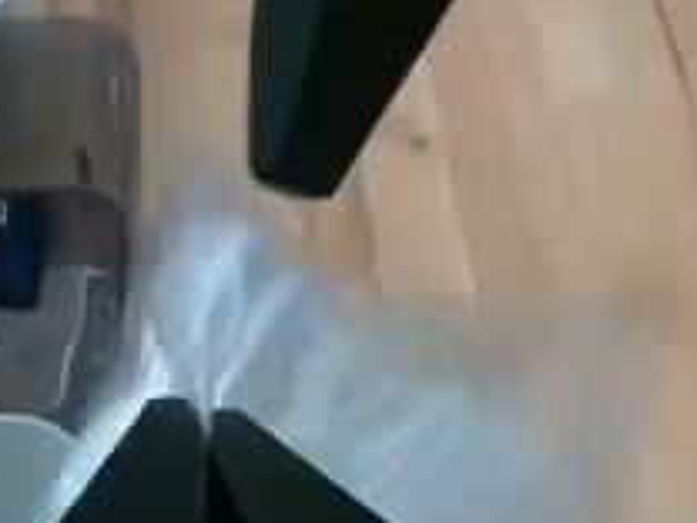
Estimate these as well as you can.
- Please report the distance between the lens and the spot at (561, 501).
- 35.5cm
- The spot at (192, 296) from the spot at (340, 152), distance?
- 27.9cm
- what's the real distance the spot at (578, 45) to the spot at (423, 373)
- 16.1cm
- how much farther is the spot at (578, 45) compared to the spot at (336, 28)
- 35.5cm
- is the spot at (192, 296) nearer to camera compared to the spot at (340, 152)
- Nope
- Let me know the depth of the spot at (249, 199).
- 40.4cm
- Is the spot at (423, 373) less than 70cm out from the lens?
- Yep
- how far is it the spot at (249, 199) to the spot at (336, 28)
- 30.5cm
